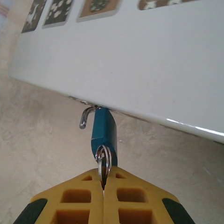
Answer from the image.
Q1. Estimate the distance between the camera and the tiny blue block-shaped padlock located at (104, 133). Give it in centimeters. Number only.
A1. 9.0

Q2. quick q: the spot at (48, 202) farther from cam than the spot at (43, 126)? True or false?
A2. false

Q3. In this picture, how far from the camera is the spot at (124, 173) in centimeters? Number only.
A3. 8.6

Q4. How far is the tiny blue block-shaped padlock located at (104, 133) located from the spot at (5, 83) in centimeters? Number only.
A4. 42.2

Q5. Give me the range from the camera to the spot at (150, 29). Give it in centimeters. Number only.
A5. 8.0

